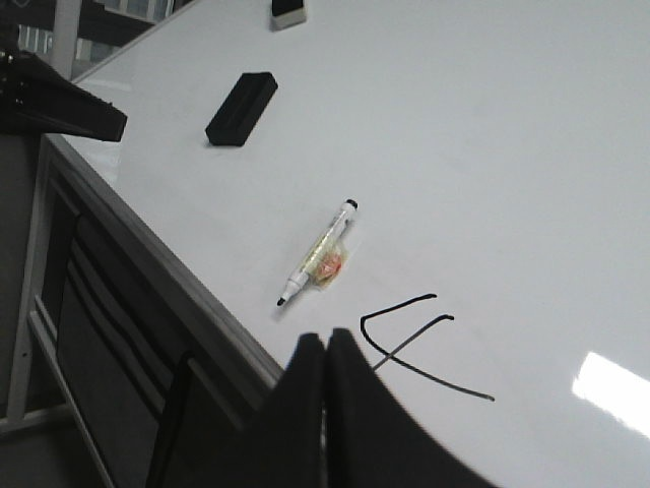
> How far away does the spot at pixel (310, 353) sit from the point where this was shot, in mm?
Roughly 99 mm
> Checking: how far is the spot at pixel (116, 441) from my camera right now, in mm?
Roughly 754 mm
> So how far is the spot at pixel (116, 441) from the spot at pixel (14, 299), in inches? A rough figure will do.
Roughly 20 in
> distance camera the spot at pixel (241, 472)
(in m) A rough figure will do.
Roughly 0.06 m
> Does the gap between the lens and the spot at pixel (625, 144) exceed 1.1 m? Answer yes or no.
No
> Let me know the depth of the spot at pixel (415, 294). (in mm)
Roughly 439 mm
